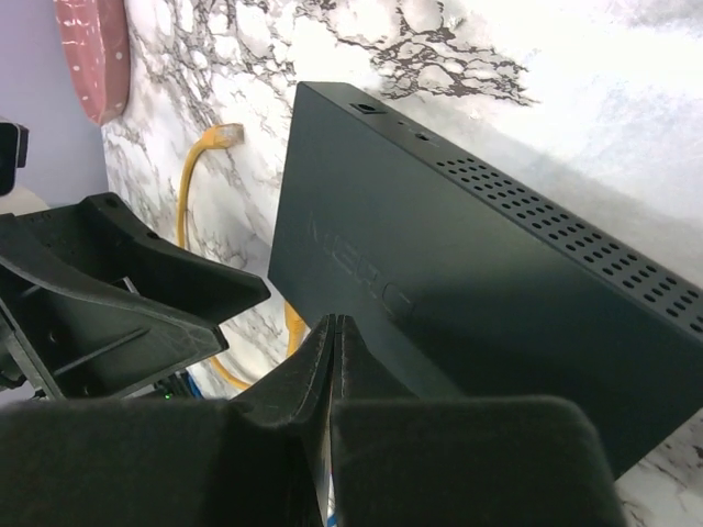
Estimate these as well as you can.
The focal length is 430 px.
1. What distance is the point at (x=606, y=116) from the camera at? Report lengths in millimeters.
110 millimeters
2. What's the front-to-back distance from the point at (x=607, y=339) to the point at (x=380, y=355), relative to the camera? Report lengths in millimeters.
65 millimeters
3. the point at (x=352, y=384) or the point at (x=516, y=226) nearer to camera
The point at (x=352, y=384)
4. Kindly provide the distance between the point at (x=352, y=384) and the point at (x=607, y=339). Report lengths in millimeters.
59 millimeters
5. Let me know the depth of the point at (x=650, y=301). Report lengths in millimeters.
91 millimeters
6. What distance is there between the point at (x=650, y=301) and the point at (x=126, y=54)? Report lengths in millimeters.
448 millimeters
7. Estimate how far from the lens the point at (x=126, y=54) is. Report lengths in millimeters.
387 millimeters
